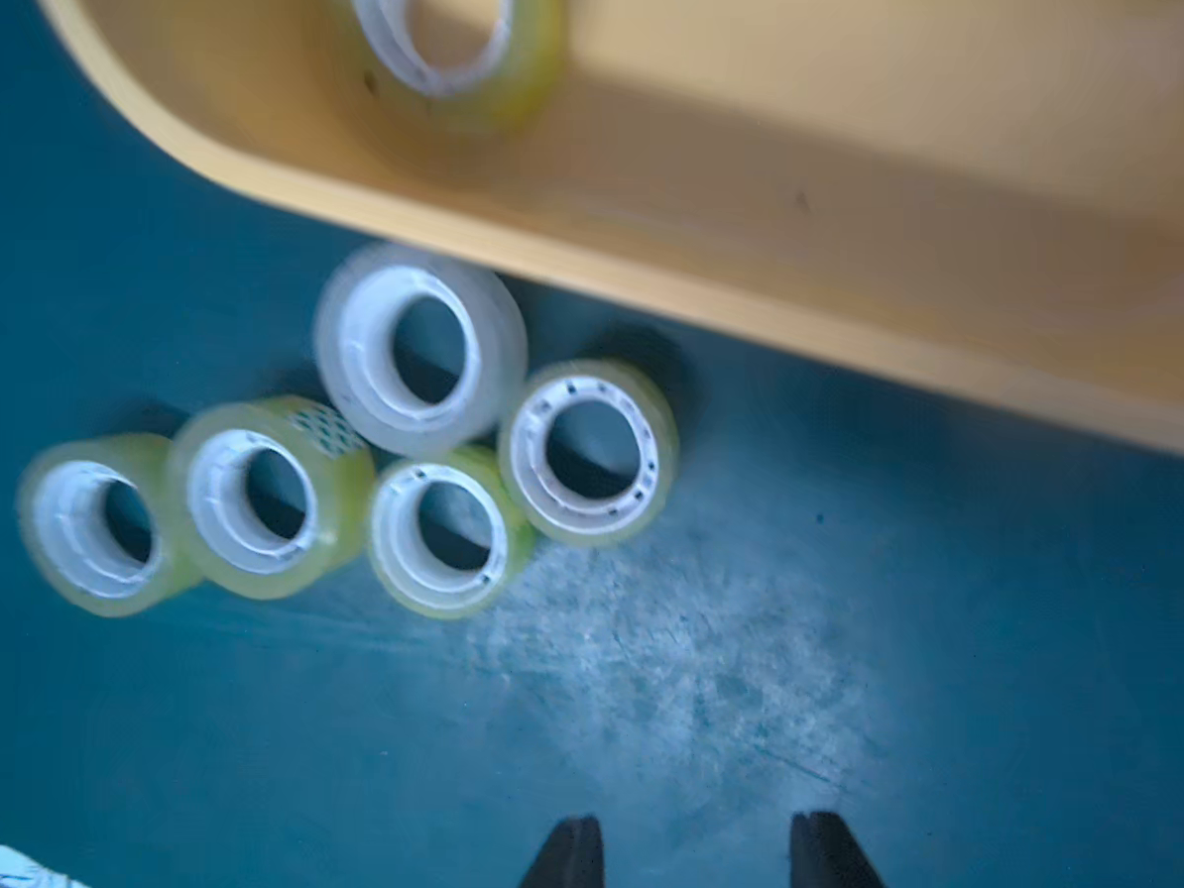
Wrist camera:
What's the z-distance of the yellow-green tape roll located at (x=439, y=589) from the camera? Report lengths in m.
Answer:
0.179 metres
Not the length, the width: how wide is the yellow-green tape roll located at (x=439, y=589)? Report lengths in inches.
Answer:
1.6 inches
